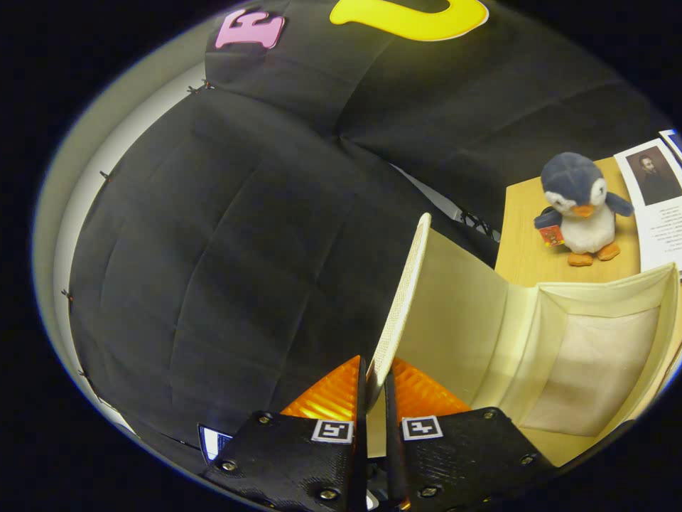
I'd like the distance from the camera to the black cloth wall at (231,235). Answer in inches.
Roughly 23.4 inches.
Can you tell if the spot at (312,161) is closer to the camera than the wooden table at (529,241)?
No.
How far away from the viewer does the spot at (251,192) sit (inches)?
Roughly 24.5 inches.
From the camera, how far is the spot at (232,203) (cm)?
Roughly 59.9 centimetres.
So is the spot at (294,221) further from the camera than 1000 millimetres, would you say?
No.
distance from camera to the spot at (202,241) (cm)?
Roughly 55.6 centimetres.
